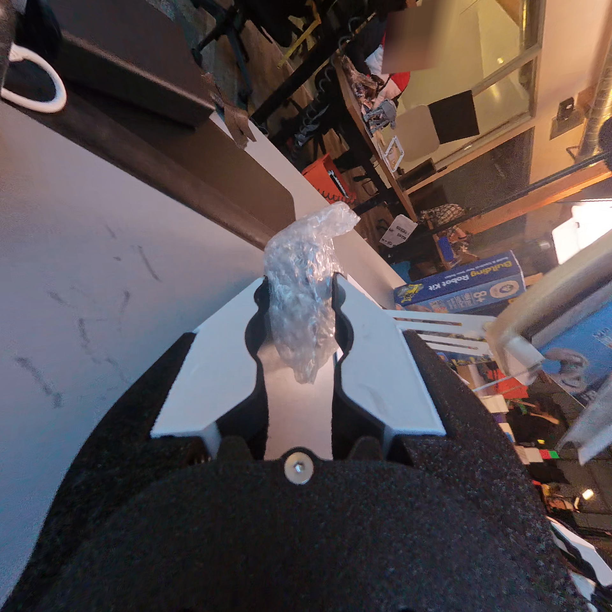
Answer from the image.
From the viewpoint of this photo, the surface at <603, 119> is 3.00 meters away.
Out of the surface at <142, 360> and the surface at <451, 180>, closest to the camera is the surface at <142, 360>.
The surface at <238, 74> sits 1.86 meters from the camera.
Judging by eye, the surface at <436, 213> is 3.55 meters from the camera.
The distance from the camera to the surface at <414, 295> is 0.55 meters.
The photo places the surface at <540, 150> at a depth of 4.23 meters.
